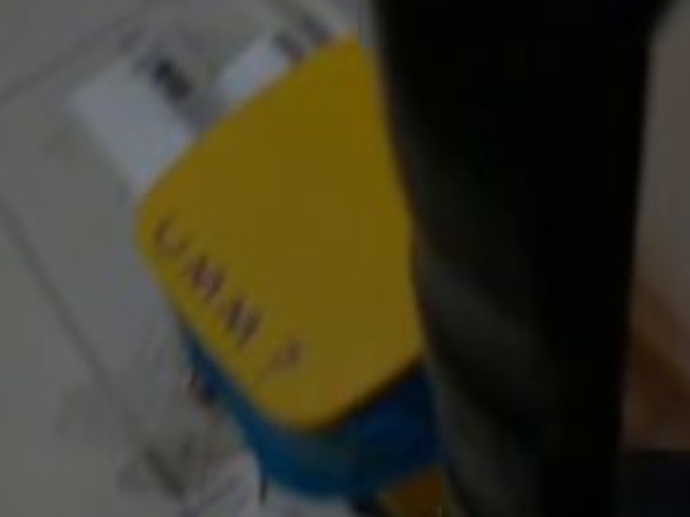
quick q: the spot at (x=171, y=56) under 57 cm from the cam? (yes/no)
no
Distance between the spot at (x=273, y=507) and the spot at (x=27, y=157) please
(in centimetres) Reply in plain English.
The actual distance between the spot at (x=273, y=507) and the spot at (x=27, y=157) is close to 47.2 cm.
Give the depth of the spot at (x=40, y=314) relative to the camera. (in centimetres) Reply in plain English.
In this image, the depth of the spot at (x=40, y=314) is roughly 99.8 cm.
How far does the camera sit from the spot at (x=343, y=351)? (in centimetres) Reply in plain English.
The spot at (x=343, y=351) sits 57.0 cm from the camera.
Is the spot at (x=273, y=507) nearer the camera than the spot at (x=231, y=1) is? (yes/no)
yes
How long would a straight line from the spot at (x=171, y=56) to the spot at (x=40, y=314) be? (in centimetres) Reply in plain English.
From the spot at (x=171, y=56) to the spot at (x=40, y=314) it is 25.9 cm.
